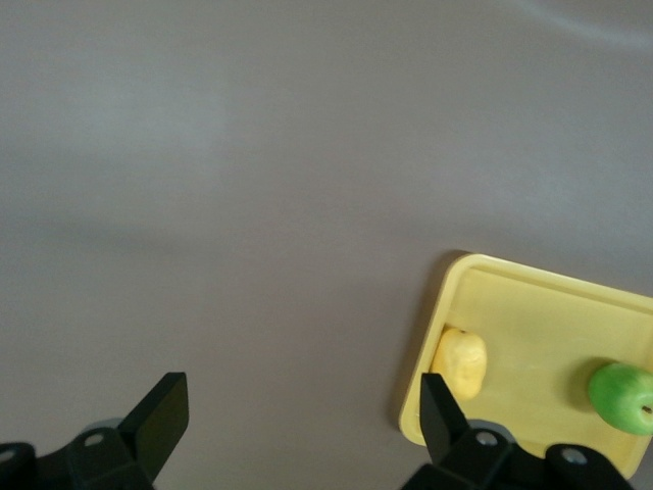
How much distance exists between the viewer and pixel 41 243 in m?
0.493

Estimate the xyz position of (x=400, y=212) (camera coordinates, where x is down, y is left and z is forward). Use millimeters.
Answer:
(-45, -87, 488)

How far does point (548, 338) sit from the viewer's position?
1.687ft

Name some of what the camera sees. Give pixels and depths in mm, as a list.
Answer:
- potato (459, 361): 477 mm

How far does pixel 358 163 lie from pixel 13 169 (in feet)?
1.376

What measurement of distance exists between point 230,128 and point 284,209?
0.116 metres

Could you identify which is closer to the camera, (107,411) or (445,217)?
(445,217)

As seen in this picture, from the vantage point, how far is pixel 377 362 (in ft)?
1.714

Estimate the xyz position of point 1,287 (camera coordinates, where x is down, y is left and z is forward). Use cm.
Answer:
(4.9, 42.1, 50.3)

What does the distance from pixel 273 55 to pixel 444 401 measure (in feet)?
1.439

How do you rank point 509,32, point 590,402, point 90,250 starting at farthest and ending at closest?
point 590,402 → point 90,250 → point 509,32

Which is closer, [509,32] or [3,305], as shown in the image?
[509,32]

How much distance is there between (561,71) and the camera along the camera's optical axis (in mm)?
456

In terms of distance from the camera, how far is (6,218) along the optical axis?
0.488 metres

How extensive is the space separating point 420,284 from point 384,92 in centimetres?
23.8

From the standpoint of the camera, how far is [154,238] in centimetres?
49.3

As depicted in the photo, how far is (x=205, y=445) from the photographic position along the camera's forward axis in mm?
544

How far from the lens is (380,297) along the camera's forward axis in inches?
19.97
